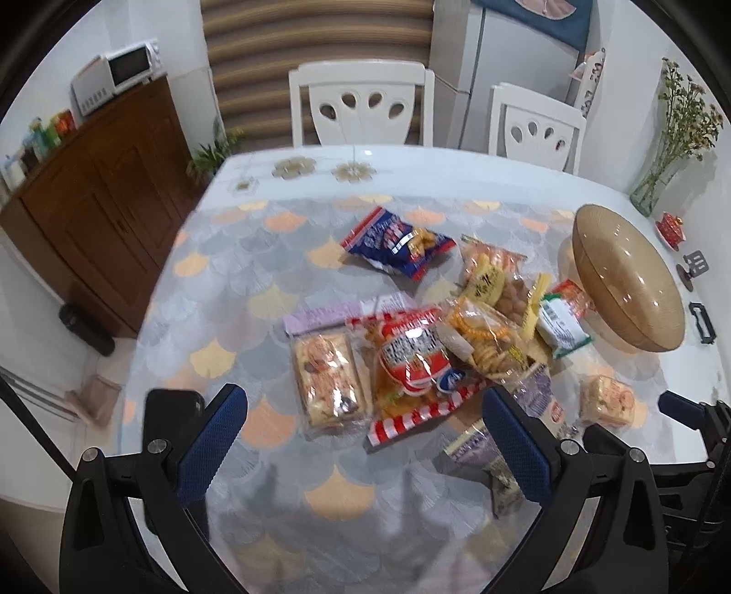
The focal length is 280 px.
By my estimate, the surface at 391,91 is 54.5 centimeters from the camera.
The surface at 161,187 lies at roughly 109.2 centimeters from the camera.
The distance from the camera to the surface at 472,350 comes out to 19.1 centimeters.
The distance separating the surface at 545,220 and the surface at 147,397 is roughly 61.3 centimeters.
A string stretched from the surface at 391,91 to the surface at 414,162 would measure 26.8 centimeters.
